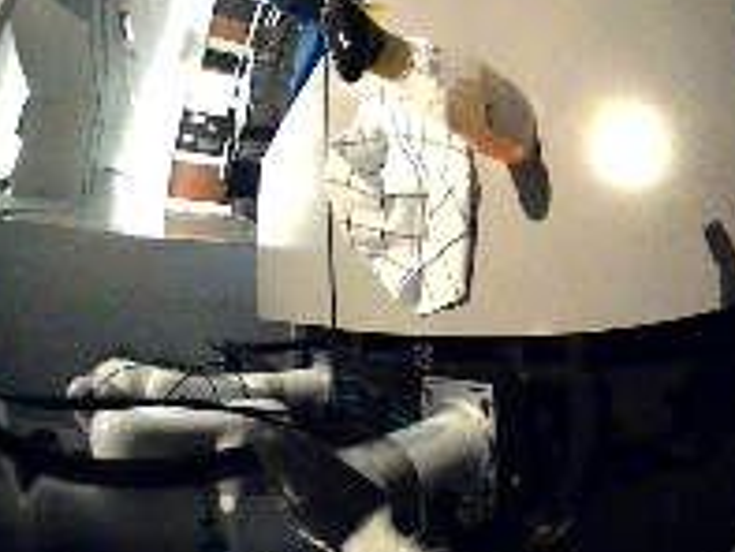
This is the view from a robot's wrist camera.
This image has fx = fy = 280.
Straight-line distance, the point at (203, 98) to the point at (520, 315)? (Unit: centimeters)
About 577.1 centimeters.
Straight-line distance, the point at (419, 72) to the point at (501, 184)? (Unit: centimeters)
About 17.3 centimeters.
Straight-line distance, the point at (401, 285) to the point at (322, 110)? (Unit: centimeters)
About 60.8 centimeters.
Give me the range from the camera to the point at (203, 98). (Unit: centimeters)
About 394.0 centimeters.
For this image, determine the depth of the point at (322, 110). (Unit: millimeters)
About 706 millimeters.
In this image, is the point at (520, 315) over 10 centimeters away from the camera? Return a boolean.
True
